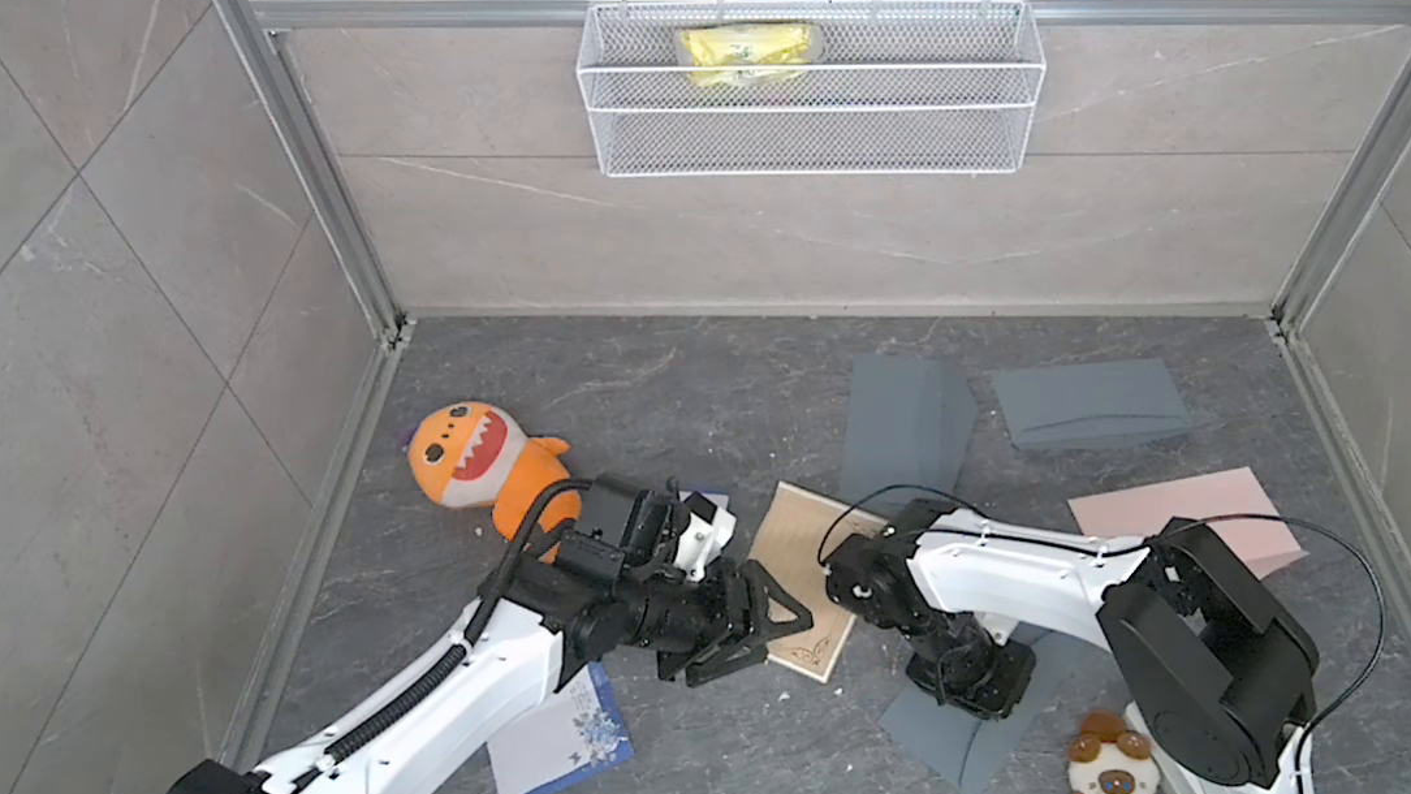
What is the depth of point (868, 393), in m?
1.15
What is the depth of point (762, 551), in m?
1.00
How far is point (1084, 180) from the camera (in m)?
1.11
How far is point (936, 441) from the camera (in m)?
1.10
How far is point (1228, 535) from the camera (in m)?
0.56
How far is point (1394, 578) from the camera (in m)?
1.04
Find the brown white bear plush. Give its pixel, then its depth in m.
(1116, 775), 0.829 m
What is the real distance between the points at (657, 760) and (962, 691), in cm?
28.7
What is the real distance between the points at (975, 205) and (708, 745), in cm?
68.4
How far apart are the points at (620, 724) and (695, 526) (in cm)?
23.4
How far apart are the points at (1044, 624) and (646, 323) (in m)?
0.75
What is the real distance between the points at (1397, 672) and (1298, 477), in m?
0.23
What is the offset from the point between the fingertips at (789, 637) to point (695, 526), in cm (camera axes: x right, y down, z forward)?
-7.8, -9.5, -1.1
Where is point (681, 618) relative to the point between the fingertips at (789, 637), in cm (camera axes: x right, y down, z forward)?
-8.1, -3.6, -8.9
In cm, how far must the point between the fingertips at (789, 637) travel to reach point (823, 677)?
13.7
